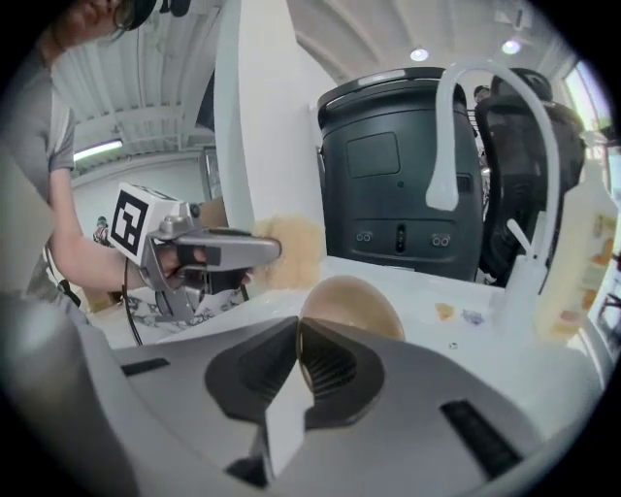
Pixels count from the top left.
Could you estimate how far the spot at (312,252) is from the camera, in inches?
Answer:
Looks like 6.8 inches.
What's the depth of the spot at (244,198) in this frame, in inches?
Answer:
The depth is 12.5 inches.
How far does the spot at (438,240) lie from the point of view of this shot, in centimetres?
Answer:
32.8 centimetres, roughly.
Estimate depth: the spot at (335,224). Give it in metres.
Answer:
I'd say 0.531 metres.
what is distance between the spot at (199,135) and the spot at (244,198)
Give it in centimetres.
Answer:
319.0 centimetres
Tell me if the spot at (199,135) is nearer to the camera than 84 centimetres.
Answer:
nope
